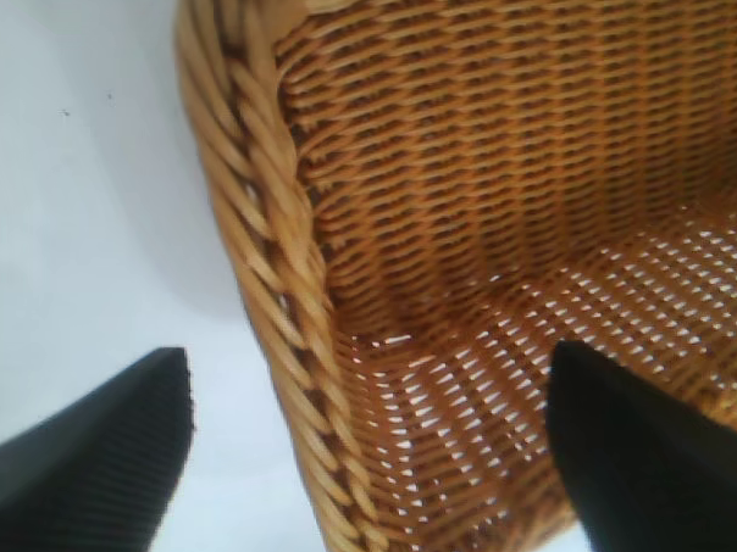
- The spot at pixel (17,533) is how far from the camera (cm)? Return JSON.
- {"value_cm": 6.7}
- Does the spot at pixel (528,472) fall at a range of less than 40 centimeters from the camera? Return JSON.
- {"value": true}
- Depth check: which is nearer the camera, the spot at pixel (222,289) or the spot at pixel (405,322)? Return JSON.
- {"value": "spot at pixel (222,289)"}
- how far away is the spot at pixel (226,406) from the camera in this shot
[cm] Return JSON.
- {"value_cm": 23.5}
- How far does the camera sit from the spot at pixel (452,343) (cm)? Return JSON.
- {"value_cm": 25.8}
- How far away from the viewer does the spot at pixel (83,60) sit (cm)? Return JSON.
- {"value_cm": 16.6}
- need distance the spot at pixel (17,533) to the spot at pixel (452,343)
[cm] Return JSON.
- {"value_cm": 20.4}
